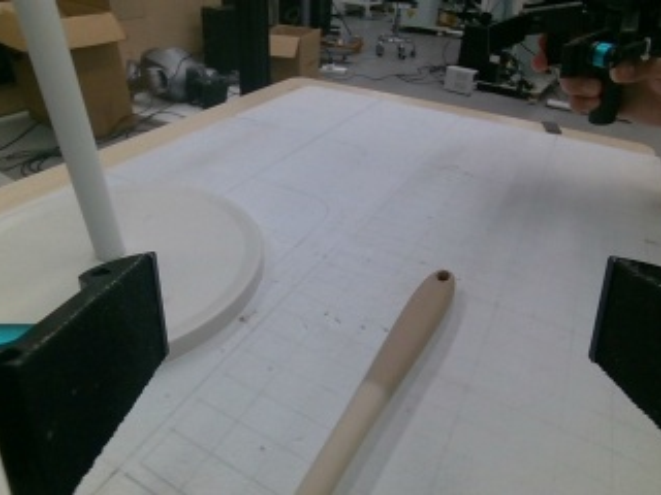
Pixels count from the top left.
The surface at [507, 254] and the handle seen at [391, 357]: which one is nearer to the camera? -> handle seen at [391, 357]
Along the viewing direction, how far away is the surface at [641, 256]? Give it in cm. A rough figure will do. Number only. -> 36
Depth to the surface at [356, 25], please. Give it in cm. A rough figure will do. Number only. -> 406
